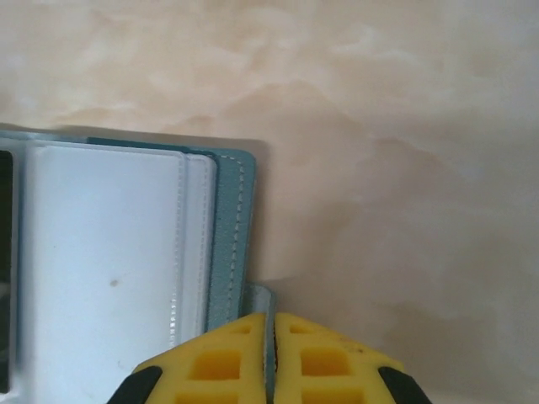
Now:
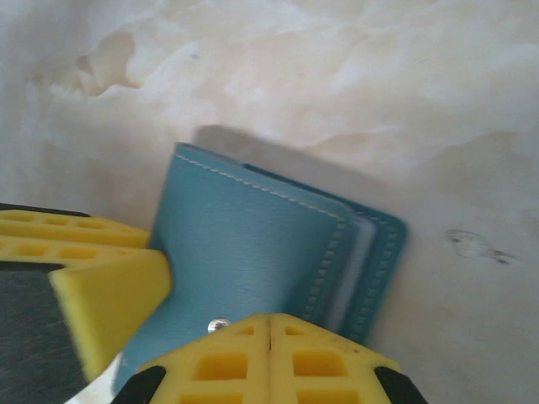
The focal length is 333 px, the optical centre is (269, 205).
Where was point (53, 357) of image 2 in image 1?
out of view
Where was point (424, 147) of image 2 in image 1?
[150, 124]
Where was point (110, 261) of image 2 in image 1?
out of view
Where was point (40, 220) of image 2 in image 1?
out of view
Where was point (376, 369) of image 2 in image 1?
on the gripper
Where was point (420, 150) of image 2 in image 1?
[147, 126]
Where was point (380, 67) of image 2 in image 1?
[119, 51]
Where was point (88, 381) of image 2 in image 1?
out of view
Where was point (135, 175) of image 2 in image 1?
out of view
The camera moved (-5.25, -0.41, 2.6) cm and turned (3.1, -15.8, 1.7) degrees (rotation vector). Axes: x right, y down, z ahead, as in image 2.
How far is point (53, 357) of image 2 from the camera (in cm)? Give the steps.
In image 1: out of view, so can't triangulate
Depth by eye: about 8.8 cm
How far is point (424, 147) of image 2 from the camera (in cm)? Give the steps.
In image 1: (150, 124)
Lens distortion: small
Without the rotation = (150, 124) rotated by (-3.1, 15.8, -1.7) degrees = (245, 149)
Shift in x = 245 - 424 = -179 px
Pixels from centre = 245 - 269 = -24 px
Depth = (focal length * move right - pixels from centre * move ahead) / shift = (333 * (-5.25) - (-24) * 2.6) / (-179) = (-1748.25 - (-62.4)) / (-179) = -1685.85 / (-179) = 9.4 cm
